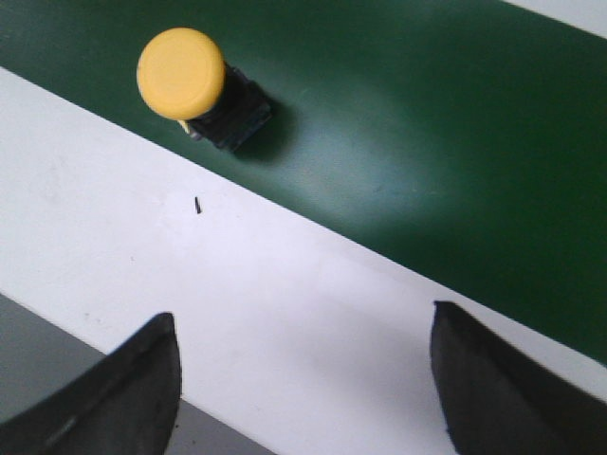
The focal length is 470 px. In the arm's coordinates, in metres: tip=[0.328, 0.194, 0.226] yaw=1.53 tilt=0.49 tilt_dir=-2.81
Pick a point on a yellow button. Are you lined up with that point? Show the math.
Yellow button: at (182, 66)
Spot straight below the gripper: (367, 291)
Offset right in the image ≈ -0.060 m
Offset up in the image ≈ 0.099 m
Image right, in the arm's axes = (cos(yaw), sin(yaw)) = (cos(1.53), sin(1.53)) = (0.041, 0.999)
Image up, in the arm's axes = (-sin(yaw), cos(yaw)) = (-0.999, 0.041)
Move = offset right × image right + offset up × image up = -0.060 × (0.041, 0.999) + 0.099 × (-0.999, 0.041) = (-0.101, -0.056) m
New position = tip + move = (0.328, 0.194) + (-0.101, -0.056) = (0.227, 0.138) m
Length of the move = √((-0.101)² + (-0.056)²) = 0.115 m
Lined up (within 0.02 m)? 0.115 ≥ 0.02, so no
